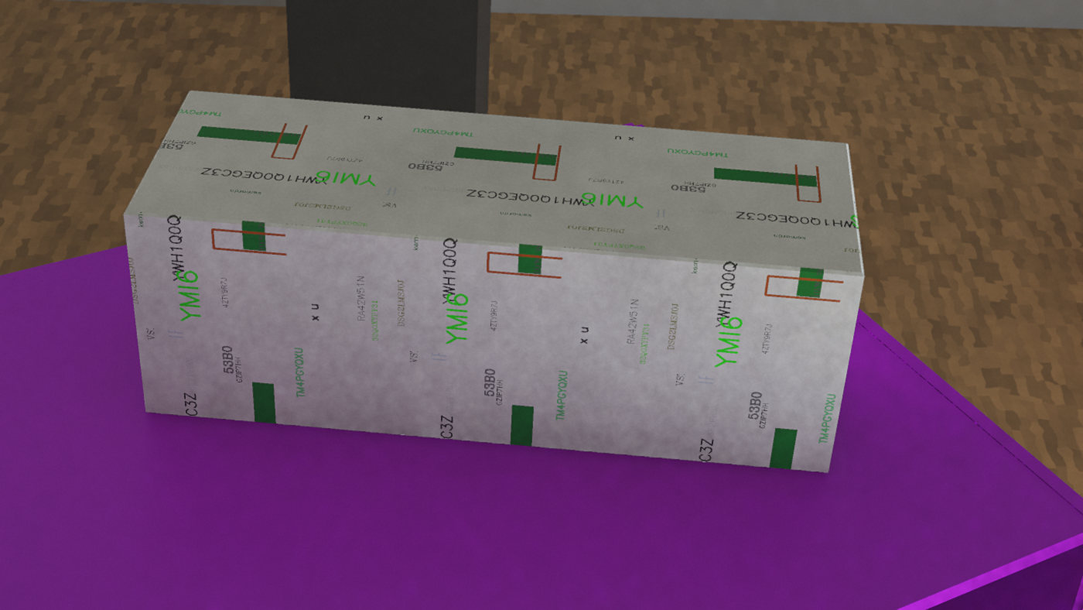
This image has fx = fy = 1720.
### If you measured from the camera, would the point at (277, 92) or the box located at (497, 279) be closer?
The box located at (497, 279)

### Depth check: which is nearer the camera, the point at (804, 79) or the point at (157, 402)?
The point at (157, 402)

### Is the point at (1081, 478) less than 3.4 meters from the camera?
Yes

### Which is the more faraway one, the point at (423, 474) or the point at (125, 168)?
The point at (125, 168)

